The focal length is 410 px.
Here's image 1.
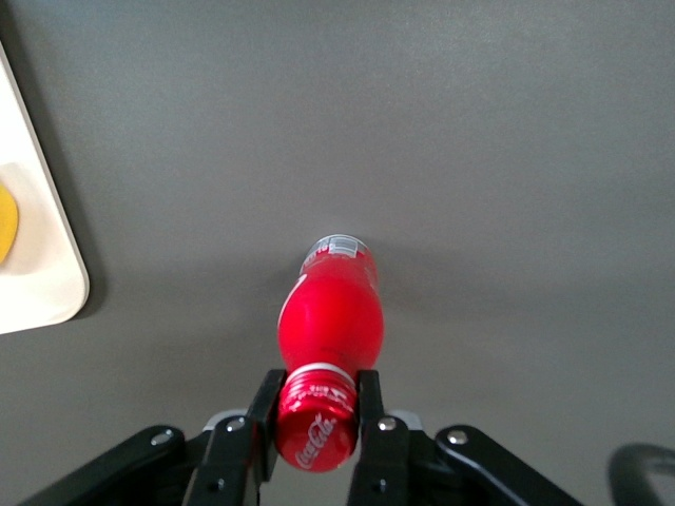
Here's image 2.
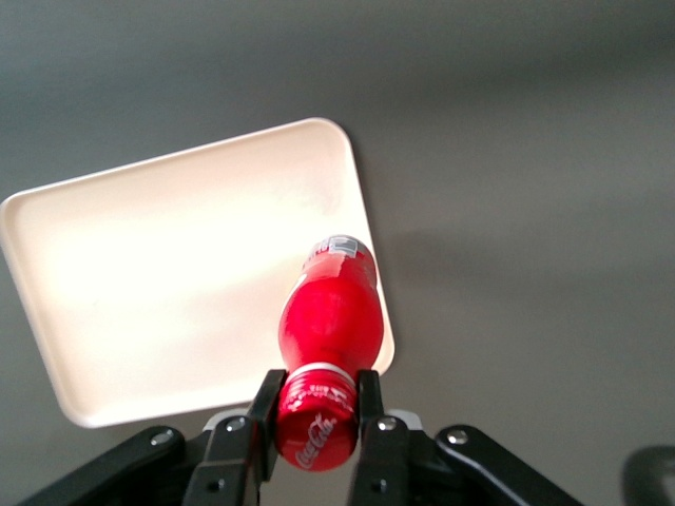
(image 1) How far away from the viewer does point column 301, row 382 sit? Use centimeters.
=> 12.8 cm
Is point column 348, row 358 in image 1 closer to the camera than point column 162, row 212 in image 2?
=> yes
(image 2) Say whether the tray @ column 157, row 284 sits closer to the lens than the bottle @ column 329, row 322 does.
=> no
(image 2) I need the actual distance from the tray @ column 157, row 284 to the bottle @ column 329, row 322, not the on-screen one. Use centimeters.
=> 32.5 cm
